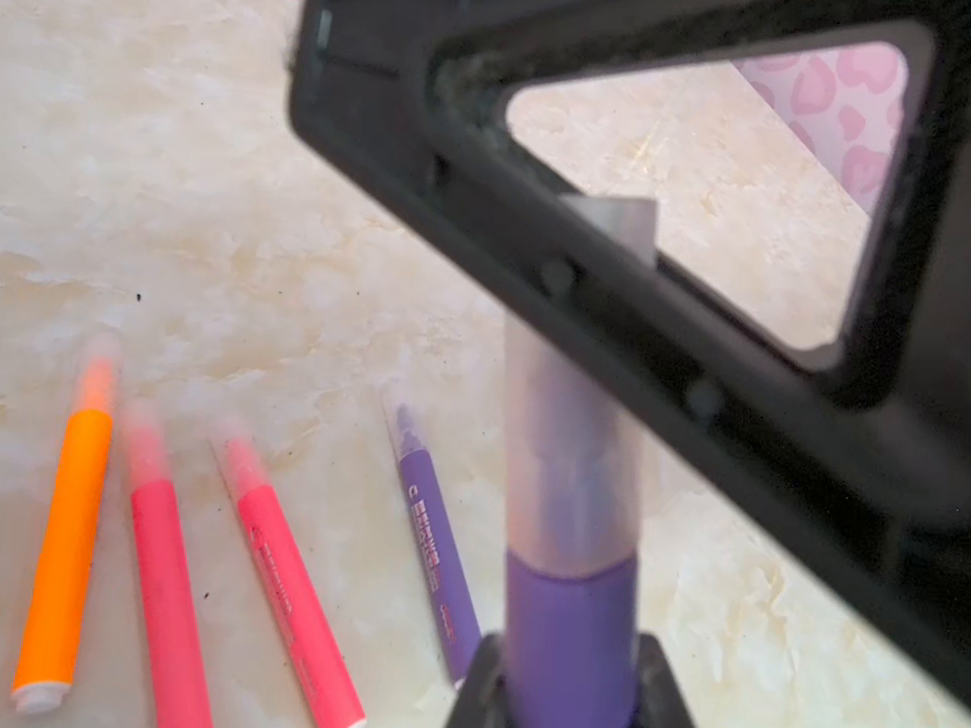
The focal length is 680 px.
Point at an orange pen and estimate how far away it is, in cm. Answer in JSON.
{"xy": [47, 667], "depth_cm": 21.6}
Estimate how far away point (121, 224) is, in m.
0.341
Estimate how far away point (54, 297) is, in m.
0.305
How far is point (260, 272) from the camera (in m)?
0.360
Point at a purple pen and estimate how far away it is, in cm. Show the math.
Pixel: (559, 574)
Edges: (506, 605), (636, 605)
Size in pixels = 636 - 506 = 130 px
Physical size ≈ 1.4 cm
Depth = focal length * physical size / size in pixels = 680 * 1.4 / 130 = 7.3 cm
